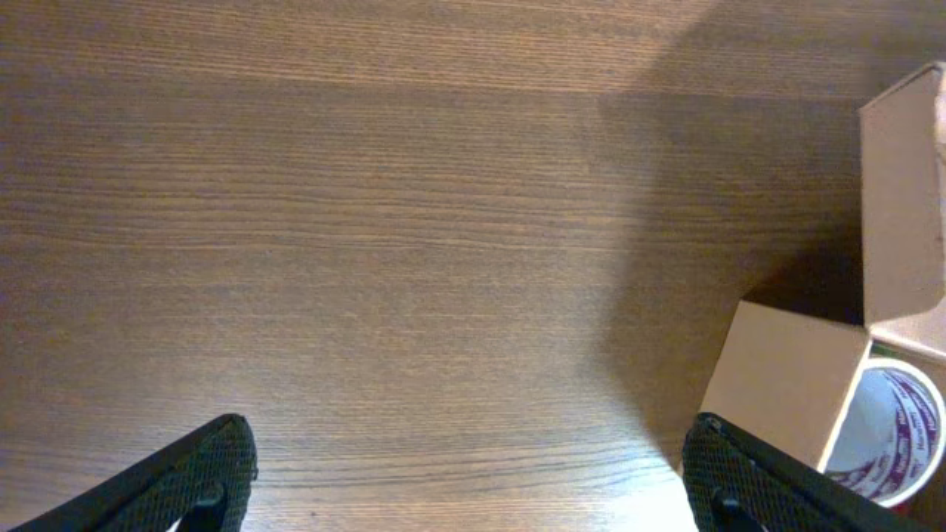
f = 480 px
Operator: If the image were rotated a full 360 degrees, which side would the tape roll at (884, 458) be on, left or right?
Robot: right
Operator: Would the NumPy slice img[:, :img.shape[1] // 2] include the tape roll at (884, 458)?
Robot: no
Operator: Which way should the box at (793, 359) slide to get closer to the centre of the photo, left or right?
Robot: left
